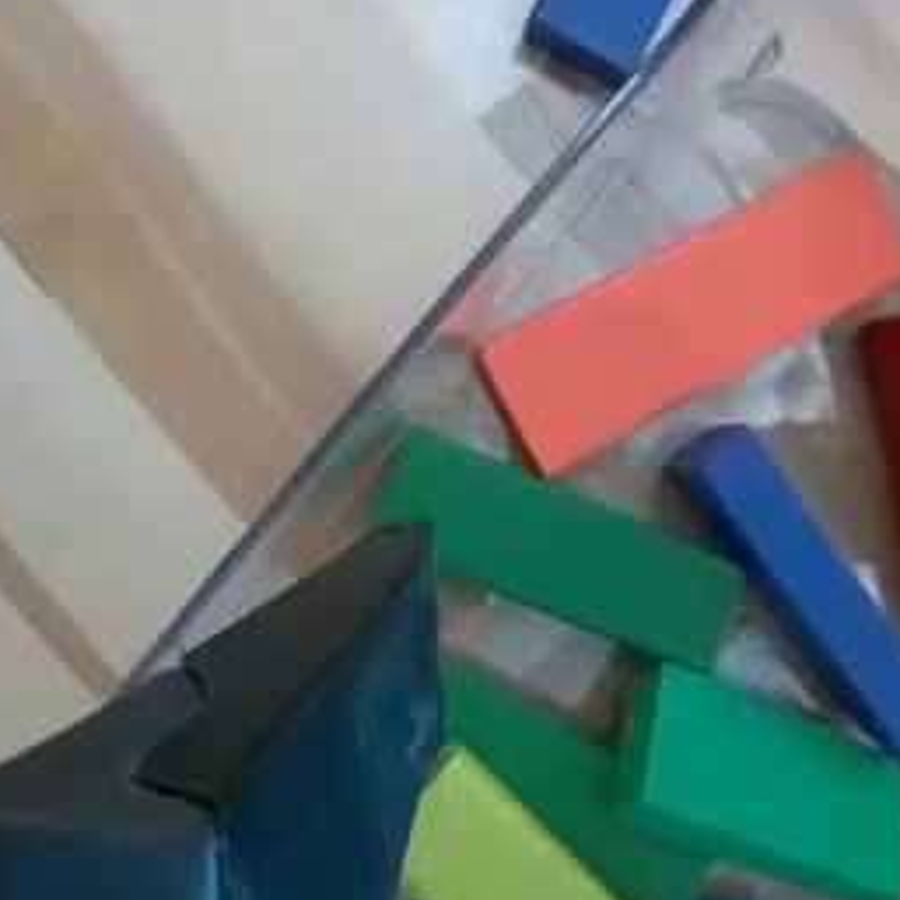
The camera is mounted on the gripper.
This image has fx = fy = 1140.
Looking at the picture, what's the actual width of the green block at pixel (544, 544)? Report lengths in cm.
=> roughly 2.2 cm
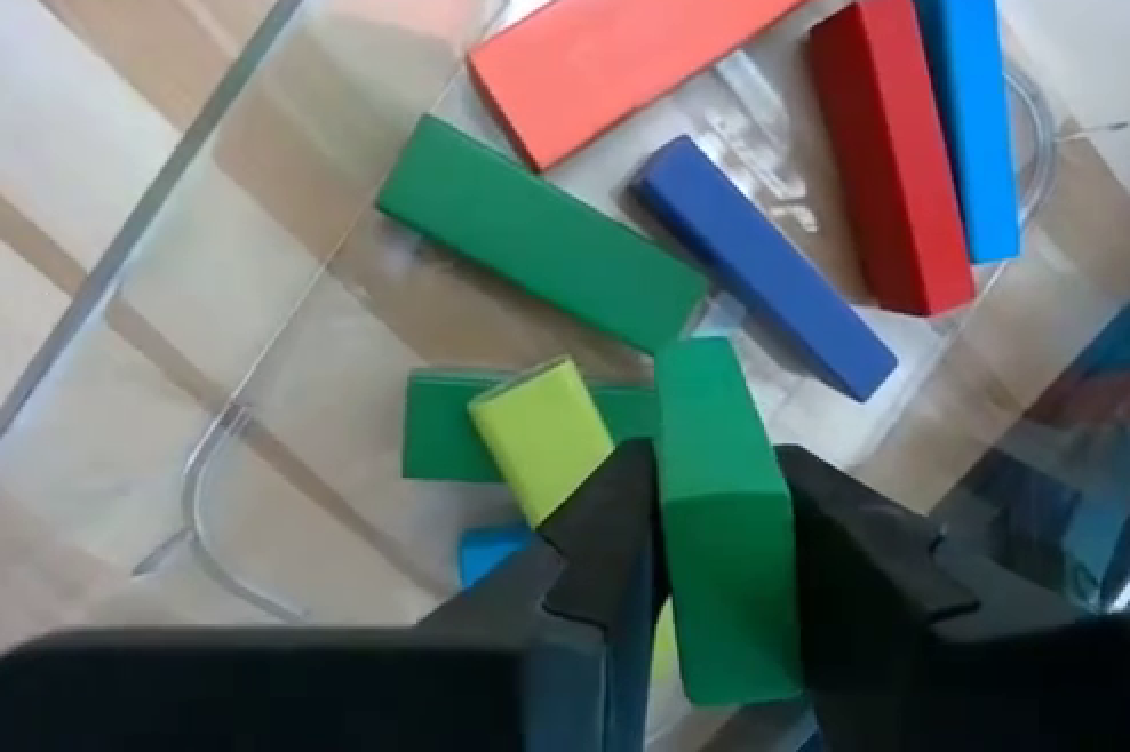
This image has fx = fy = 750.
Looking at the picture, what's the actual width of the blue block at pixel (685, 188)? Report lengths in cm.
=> roughly 1.7 cm
